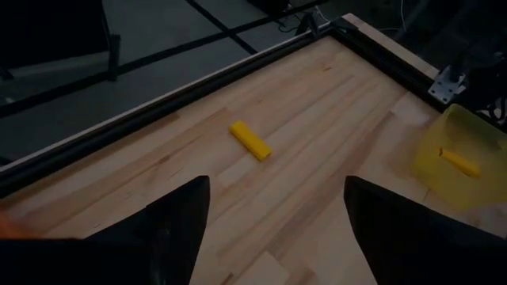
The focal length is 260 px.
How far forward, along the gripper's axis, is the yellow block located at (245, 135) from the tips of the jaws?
11.6 inches more.
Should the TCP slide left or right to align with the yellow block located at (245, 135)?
Easy: left.
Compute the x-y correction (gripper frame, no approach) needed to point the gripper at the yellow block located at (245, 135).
Move 1.0 inches left and 2.8 inches down.
